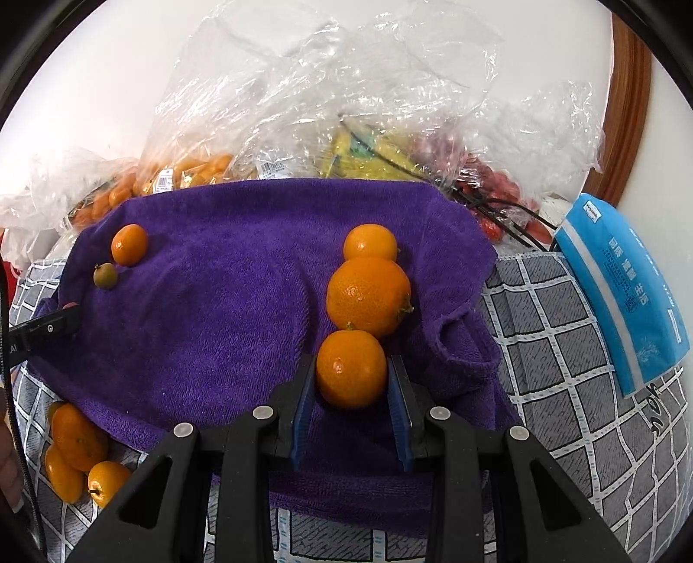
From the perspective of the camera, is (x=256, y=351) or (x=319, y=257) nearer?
(x=256, y=351)

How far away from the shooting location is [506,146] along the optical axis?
0.220 meters

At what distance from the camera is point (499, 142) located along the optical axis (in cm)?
22.0

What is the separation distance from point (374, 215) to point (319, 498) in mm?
182

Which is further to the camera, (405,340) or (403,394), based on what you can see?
(405,340)

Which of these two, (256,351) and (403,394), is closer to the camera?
(403,394)

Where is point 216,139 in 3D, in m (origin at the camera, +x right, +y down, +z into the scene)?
(-0.159, -0.183, 0.246)

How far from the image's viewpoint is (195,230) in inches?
8.24

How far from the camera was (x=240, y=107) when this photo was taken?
0.227 meters

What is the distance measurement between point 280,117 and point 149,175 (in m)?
0.220

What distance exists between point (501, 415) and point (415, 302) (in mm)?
74

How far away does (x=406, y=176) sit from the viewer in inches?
8.44

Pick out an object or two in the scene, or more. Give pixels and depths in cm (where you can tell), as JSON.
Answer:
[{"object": "checked cloth", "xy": [563, 347], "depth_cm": 13.1}, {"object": "small orange", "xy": [351, 368], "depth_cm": 10.2}, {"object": "blue packet", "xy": [628, 295]}]

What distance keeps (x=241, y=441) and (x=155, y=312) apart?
144 millimetres

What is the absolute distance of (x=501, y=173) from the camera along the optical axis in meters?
0.219

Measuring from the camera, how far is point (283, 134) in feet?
0.746

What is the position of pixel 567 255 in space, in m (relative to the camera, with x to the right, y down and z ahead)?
(0.184, -0.034, 0.172)

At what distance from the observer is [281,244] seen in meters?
0.194
